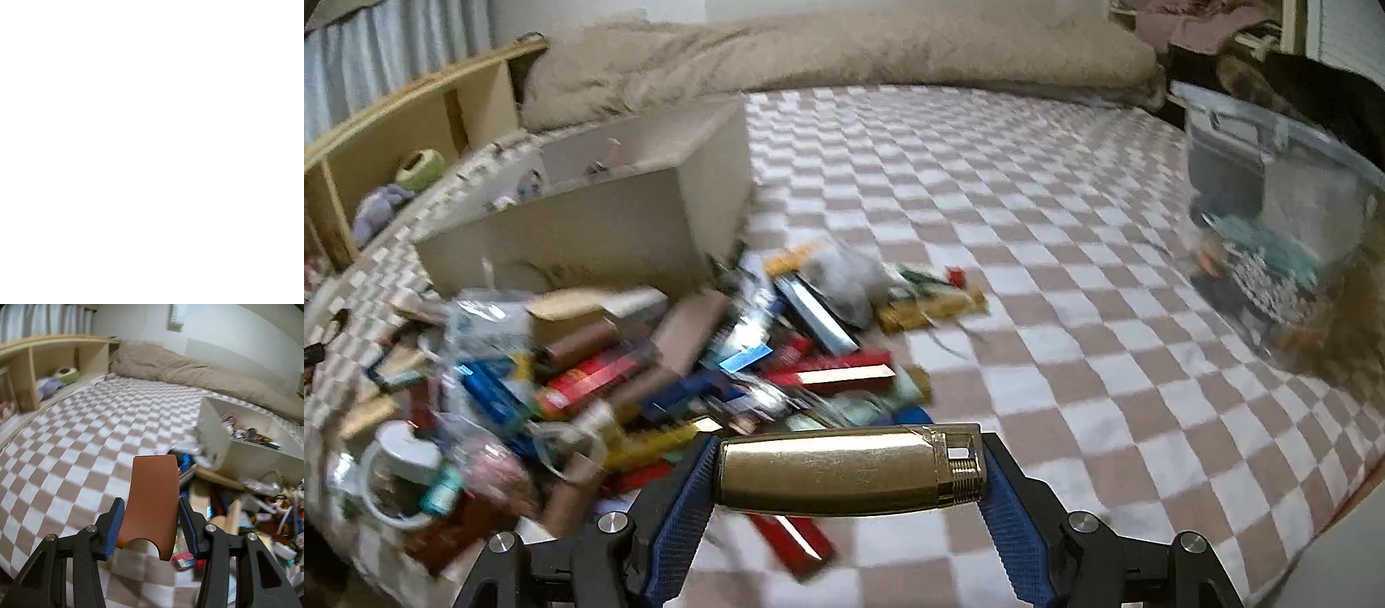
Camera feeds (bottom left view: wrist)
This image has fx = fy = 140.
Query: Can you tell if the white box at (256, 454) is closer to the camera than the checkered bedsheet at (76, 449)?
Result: yes
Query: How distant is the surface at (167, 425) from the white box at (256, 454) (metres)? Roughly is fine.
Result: 0.28 metres
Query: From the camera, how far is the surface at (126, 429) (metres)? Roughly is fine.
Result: 0.38 metres
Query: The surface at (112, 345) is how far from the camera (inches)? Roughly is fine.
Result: 34 inches
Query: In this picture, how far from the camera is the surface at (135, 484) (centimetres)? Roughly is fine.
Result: 13 centimetres
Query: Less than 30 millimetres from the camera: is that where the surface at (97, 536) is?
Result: no
